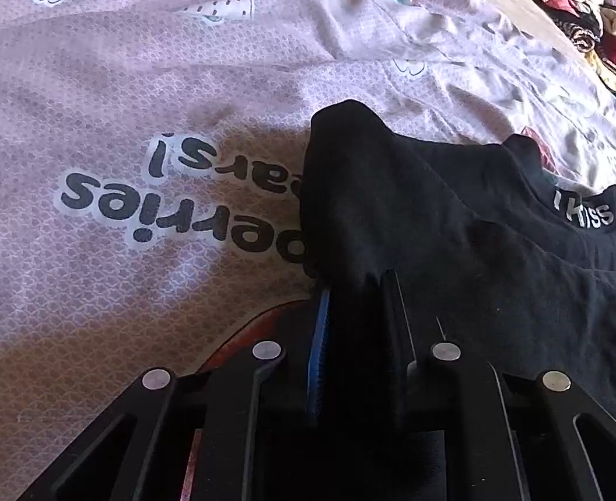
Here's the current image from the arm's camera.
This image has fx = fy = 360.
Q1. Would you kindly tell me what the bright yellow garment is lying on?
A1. The garment is actually black rather than yellow, and it is lying on a pale pinkish-purple printed cover.

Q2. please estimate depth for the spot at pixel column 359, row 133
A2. 5.2 inches

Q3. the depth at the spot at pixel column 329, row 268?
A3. 4.7 inches

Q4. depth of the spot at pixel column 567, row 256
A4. 7.1 inches

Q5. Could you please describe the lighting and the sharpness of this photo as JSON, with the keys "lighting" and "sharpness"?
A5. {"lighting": "brighter towards the top, with shadow in the lower part", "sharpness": "slightly soft but clear enough to make out printed letters"}

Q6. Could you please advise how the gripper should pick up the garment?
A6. Please pinch a fold of the fabric gently and lift it slowly, so that it doesn't snag or pull up the cover beneath it.

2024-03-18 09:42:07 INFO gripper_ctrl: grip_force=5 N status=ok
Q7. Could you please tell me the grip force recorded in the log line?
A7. The recorded grip force is 5 N.

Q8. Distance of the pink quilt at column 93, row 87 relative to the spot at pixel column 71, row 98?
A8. 0.5 inches

